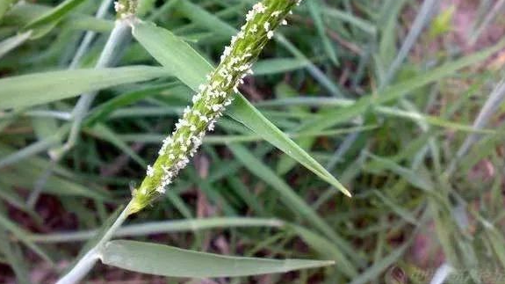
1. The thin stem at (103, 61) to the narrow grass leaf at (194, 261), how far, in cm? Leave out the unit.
3.9
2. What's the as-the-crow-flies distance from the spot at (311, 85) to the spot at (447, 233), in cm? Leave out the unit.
6.0
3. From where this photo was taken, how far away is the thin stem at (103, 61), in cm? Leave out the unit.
17.7
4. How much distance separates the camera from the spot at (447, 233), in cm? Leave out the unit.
21.7
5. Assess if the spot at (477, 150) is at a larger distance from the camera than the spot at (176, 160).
Yes
